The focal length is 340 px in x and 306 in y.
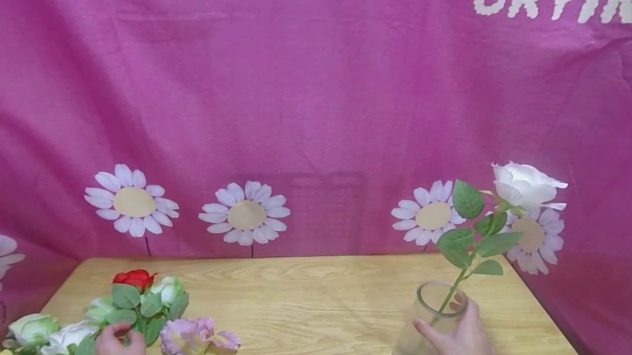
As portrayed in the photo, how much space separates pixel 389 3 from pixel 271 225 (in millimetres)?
503

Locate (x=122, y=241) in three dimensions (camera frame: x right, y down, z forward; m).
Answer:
(-0.422, 0.156, 0.730)

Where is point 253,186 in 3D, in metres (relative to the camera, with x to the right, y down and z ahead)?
(-0.125, 0.021, 0.678)

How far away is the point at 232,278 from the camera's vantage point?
737 millimetres

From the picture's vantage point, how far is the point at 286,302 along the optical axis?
0.69 m

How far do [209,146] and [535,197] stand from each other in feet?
1.64

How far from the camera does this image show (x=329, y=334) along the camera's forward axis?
24.68 inches

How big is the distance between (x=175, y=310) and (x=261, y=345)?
18.1 cm

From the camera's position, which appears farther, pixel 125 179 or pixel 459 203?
pixel 125 179

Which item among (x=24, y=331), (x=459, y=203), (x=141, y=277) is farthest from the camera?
(x=141, y=277)

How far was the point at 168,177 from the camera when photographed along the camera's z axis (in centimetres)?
61.8

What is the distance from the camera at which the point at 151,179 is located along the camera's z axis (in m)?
0.64

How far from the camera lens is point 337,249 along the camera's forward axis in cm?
79.9

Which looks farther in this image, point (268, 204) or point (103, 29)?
point (268, 204)

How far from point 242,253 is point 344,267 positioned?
23.6 cm

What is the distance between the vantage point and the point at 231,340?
0.59m

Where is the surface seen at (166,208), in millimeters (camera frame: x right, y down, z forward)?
(-305, 71, 684)

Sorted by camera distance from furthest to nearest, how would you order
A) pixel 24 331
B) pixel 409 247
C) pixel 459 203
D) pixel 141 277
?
pixel 409 247
pixel 141 277
pixel 24 331
pixel 459 203

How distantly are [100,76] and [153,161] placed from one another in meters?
0.17

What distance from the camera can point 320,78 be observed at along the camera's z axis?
0.57 m

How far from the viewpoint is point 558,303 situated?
65.9 cm

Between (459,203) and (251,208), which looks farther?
(251,208)

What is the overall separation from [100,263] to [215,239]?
27.7 centimetres
